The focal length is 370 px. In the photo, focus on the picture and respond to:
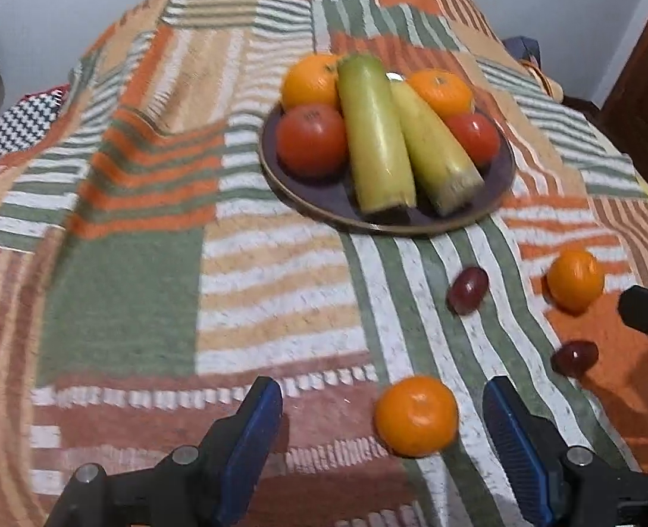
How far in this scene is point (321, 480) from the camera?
129 millimetres

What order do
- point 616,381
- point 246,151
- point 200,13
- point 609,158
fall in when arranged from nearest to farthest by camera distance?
point 616,381
point 246,151
point 609,158
point 200,13

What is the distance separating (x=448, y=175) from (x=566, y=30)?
186.3 centimetres

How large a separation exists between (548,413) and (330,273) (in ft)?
0.439

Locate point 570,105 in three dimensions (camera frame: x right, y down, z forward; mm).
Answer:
(1405, -981, 1665)

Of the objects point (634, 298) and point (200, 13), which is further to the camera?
point (200, 13)

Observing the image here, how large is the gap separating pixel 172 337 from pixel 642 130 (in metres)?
2.249

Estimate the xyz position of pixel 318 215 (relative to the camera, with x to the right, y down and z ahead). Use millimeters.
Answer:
(-4, -29, 225)

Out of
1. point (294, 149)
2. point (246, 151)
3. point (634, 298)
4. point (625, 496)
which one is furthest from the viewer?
point (246, 151)

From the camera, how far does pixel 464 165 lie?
0.199 m

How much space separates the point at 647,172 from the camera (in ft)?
4.469

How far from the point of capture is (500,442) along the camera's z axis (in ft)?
0.291

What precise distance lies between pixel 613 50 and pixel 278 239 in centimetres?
230.5

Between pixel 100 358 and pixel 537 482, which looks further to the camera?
pixel 100 358

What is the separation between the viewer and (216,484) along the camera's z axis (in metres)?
0.069

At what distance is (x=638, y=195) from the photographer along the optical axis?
10.81 inches

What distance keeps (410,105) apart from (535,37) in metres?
1.711

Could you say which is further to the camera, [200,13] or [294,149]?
[200,13]

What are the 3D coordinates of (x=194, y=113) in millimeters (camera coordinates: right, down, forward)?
(-123, -137, 304)

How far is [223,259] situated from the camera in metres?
0.207

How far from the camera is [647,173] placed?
1.358 meters

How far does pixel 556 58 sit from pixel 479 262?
191.9cm

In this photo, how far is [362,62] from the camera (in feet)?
0.693
